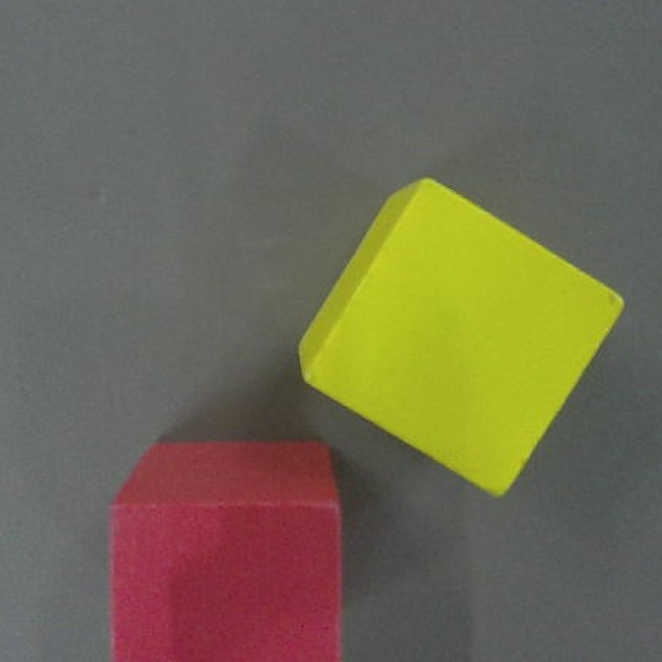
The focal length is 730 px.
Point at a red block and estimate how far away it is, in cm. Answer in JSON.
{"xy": [225, 528], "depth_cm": 15.5}
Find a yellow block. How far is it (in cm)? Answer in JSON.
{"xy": [457, 334], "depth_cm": 15.2}
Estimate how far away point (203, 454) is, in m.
0.195
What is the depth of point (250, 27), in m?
0.200
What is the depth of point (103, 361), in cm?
20.5
